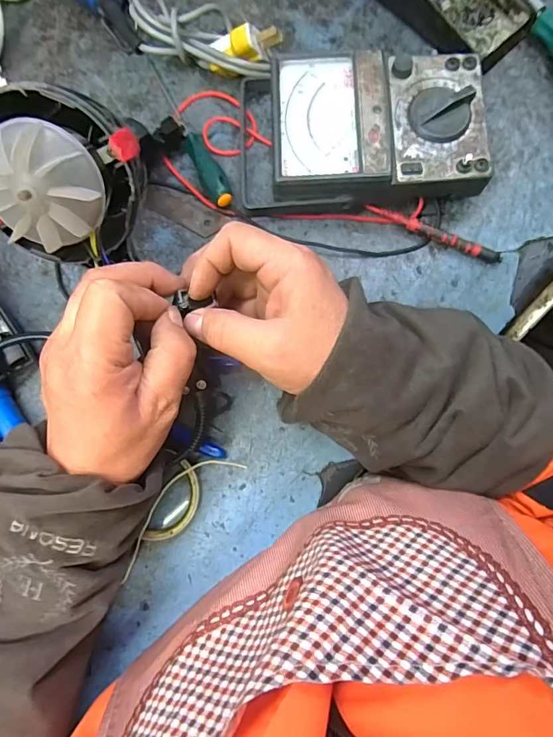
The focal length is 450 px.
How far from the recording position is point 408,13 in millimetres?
391

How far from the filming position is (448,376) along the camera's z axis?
265 mm

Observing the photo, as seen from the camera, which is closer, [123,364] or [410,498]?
[123,364]

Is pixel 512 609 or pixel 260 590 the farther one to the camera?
pixel 260 590

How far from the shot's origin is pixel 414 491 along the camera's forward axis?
28.8 centimetres

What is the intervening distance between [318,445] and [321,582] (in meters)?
0.156

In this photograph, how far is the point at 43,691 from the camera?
10.08 inches

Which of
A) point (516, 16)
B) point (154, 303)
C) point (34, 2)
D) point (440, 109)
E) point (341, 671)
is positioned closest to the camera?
point (341, 671)

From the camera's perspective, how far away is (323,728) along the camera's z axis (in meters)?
0.169

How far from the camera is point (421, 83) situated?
349mm

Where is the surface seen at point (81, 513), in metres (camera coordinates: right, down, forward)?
(-0.108, 0.080, 0.247)

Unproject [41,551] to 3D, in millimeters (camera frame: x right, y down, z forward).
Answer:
(-130, 101, 247)

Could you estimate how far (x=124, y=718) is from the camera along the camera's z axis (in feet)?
0.755

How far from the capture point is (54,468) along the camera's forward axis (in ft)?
0.834

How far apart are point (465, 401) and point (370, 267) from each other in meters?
0.150

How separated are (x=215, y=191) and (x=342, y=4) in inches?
8.82

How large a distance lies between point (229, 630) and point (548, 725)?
15.0 centimetres

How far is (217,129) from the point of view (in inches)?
15.67

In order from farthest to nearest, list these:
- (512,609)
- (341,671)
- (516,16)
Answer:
(516,16) > (512,609) > (341,671)

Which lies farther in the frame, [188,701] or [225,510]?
[225,510]

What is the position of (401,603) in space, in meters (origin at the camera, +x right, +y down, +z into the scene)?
(0.054, 0.101, 0.193)

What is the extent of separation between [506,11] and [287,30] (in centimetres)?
19.1

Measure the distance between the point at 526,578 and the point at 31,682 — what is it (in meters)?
0.266
